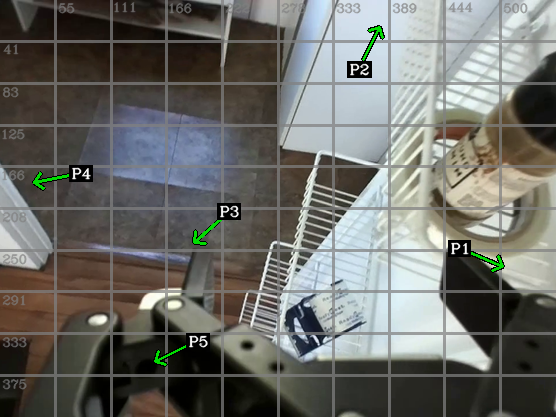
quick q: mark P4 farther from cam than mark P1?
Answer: Yes.
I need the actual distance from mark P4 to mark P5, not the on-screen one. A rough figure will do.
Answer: 54 in.
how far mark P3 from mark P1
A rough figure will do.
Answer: 44 in.
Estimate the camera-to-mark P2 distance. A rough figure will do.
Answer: 42 in.
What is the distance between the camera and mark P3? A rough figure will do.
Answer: 52 in.
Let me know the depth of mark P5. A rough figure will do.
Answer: 4 in.
